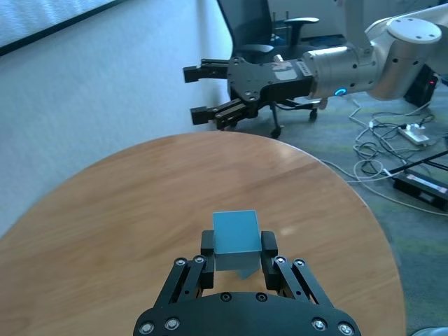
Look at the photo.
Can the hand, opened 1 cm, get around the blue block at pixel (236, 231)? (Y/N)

N.

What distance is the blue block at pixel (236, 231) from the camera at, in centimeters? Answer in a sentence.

From the lens, the blue block at pixel (236, 231) is about 17.8 cm away.

